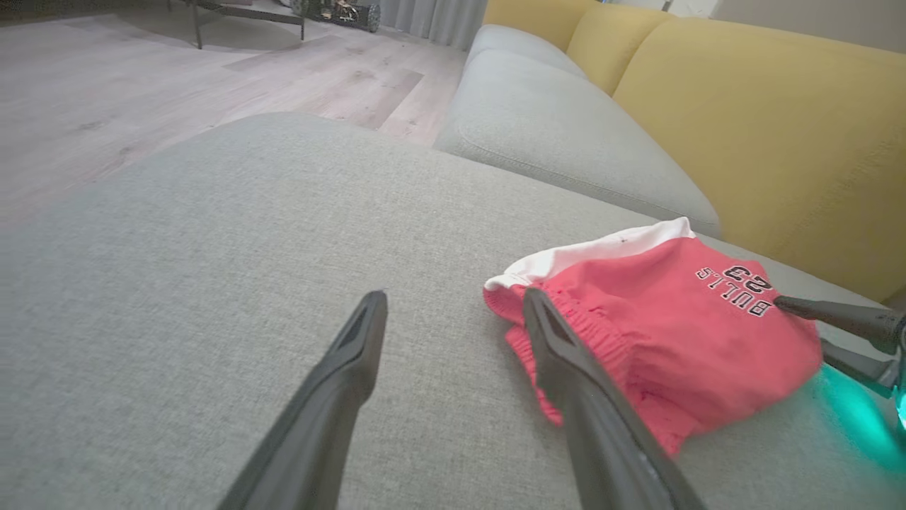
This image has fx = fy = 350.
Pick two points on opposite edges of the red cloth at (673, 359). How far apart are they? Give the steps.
Actual size ≈ 14.2 cm
Edge pixels: (609, 236), (711, 430)
Size in pixels = √((711 − 609)² + (430 − 236)²) = 219 px
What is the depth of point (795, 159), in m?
0.572
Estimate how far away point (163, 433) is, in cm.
14.0
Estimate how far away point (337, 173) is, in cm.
31.0
